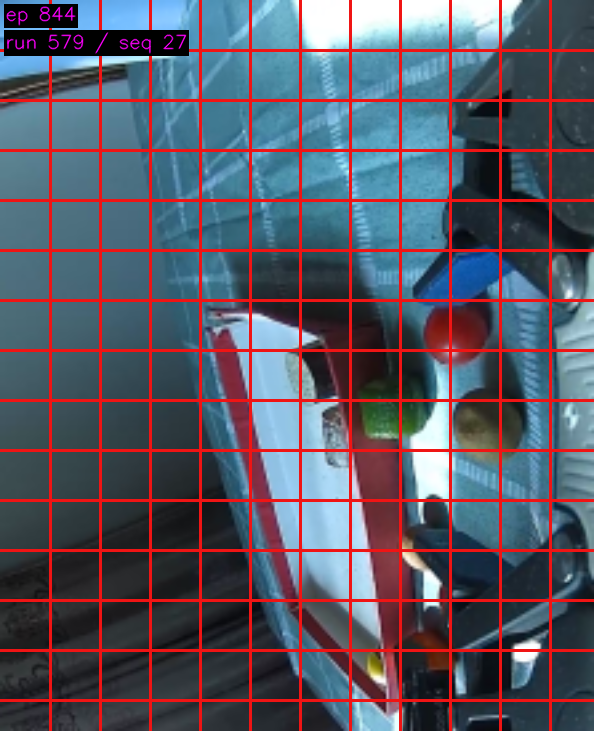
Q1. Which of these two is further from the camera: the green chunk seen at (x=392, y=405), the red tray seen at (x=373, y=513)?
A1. red tray

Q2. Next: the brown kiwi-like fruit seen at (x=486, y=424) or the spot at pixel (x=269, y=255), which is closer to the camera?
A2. brown kiwi-like fruit seen at (x=486, y=424)

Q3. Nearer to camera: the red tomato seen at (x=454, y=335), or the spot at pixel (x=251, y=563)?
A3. red tomato seen at (x=454, y=335)

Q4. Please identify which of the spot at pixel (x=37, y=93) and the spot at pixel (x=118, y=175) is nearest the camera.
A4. spot at pixel (x=37, y=93)

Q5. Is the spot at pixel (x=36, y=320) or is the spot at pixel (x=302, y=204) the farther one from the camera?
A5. spot at pixel (x=36, y=320)

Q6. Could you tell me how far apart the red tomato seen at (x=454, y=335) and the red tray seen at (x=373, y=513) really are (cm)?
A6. 13

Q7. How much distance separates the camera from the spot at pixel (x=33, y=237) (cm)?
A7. 94

